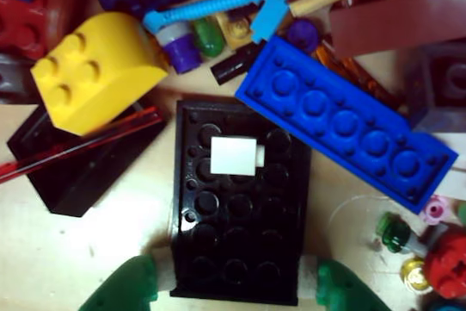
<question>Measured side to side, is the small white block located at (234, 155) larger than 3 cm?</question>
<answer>no</answer>
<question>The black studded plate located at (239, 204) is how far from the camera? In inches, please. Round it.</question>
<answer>4 in</answer>
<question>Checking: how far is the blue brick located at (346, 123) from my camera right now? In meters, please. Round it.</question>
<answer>0.09 m</answer>
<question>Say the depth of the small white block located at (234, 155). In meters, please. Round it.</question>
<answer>0.08 m</answer>
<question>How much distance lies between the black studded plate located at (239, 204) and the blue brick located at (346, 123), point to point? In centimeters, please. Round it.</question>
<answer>4 cm</answer>
